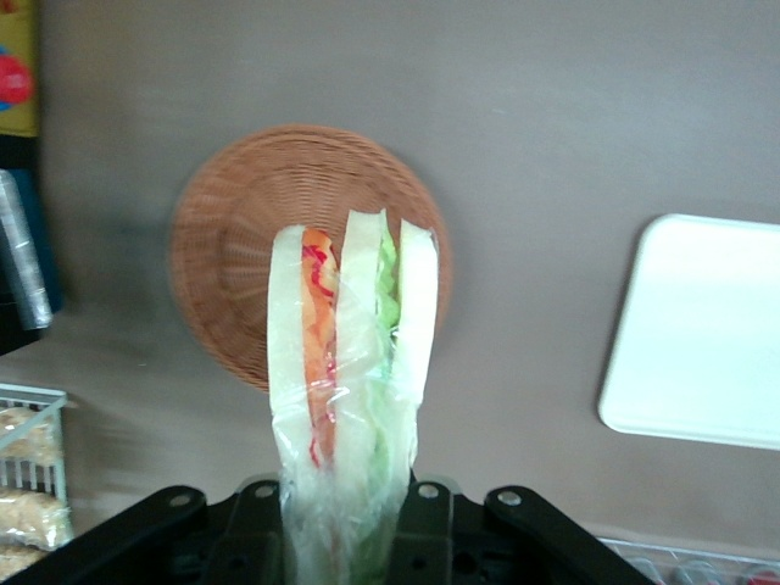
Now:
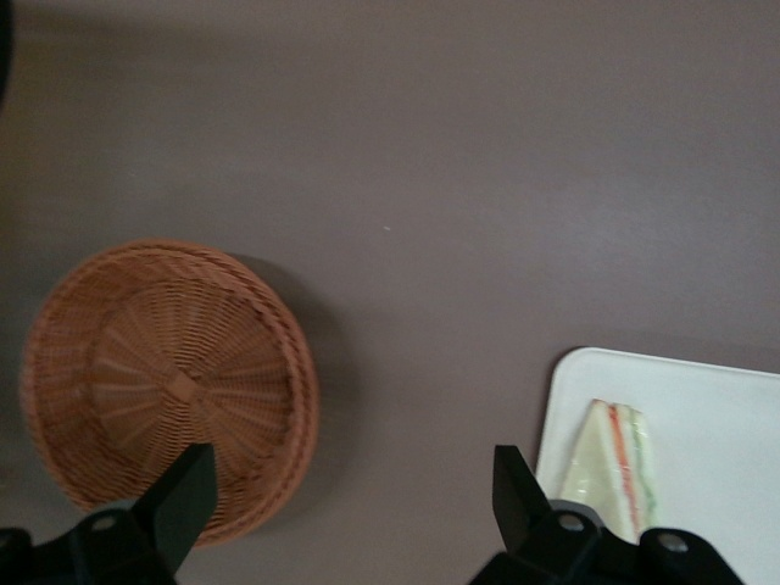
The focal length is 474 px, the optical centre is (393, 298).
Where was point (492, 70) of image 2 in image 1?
out of view
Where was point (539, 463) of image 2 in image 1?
[622, 315]
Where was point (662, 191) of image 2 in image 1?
[755, 67]
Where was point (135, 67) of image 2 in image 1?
out of view
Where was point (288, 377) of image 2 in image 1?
hidden
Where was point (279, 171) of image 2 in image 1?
[396, 55]
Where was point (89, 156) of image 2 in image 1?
[200, 42]
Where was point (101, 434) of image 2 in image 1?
[236, 312]
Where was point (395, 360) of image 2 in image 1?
[503, 233]
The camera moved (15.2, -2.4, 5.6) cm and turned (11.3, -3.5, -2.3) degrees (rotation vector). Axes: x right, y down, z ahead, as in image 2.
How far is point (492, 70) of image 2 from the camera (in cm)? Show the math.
In image 1: out of view, so can't triangulate
Estimated depth ~ 42.9 cm
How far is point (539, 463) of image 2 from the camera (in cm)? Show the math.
In image 1: (622, 315)
Lens distortion: small
Without the rotation = (622, 315) rotated by (-11.3, 3.5, 2.3) degrees = (664, 423)
Shift in x = 664 - 539 = 125 px
Pixels from centre = 664 - 393 = 271 px
Depth = (focal length * move right - pixels from centre * move ahead) / shift = (474 * 15.2 - 271 * 5.6) / 125 = (7204.8 - 1517.6) / 125 = 5687.2 / 125 = 45.5 cm
